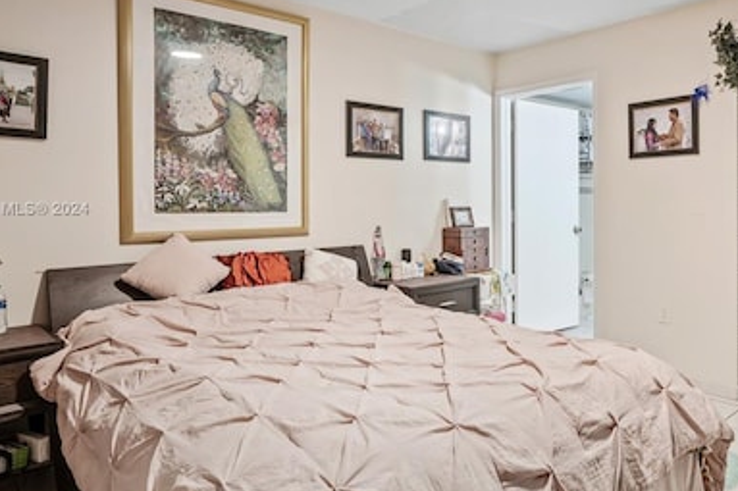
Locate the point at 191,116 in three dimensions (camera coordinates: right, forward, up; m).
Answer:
(-0.98, 3.56, 0.74)

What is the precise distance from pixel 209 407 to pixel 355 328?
37.7 inches

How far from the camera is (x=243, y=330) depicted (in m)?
2.68

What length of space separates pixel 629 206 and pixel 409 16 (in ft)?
6.78

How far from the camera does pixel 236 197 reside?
374 centimetres

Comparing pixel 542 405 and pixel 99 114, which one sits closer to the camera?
pixel 542 405

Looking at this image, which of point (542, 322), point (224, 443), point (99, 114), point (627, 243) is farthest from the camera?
point (542, 322)

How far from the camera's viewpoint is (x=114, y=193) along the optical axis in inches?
133

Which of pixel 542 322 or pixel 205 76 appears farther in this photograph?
pixel 542 322

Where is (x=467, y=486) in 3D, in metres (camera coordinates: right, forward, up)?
(0.24, 1.45, -0.57)

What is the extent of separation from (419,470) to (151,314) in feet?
5.79

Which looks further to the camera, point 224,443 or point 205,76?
point 205,76

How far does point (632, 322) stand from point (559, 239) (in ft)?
4.87

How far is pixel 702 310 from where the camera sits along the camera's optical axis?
373cm

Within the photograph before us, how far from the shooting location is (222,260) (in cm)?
359

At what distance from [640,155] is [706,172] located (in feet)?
1.60

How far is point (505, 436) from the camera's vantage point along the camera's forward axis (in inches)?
62.9

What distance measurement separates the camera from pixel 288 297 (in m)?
3.16

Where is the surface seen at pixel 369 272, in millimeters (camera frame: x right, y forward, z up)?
(21, 4157, -176)

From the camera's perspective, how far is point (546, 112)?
5.33 m

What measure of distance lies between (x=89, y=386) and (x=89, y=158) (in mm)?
1445

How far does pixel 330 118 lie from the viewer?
4114 millimetres

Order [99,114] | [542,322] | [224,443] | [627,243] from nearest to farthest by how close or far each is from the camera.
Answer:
[224,443] < [99,114] < [627,243] < [542,322]
